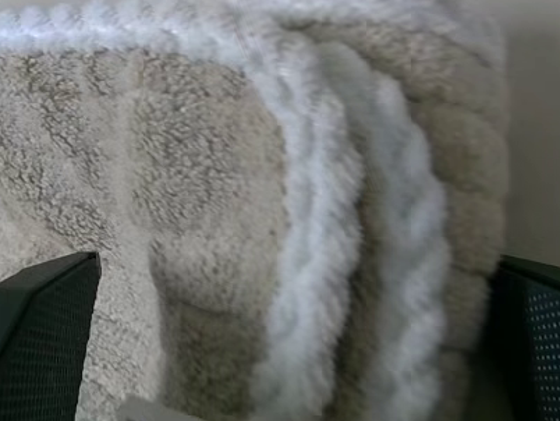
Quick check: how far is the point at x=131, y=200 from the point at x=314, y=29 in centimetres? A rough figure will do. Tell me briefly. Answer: Around 4cm, point to point.
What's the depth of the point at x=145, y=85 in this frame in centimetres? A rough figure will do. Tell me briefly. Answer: Depth: 9cm.
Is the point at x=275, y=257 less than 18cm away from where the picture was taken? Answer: yep
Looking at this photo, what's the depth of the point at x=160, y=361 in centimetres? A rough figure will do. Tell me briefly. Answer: 10cm or so.
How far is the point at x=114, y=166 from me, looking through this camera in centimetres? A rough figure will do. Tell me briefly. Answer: Depth: 10cm.
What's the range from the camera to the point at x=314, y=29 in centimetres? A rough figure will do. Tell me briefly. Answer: I'd estimate 8cm.
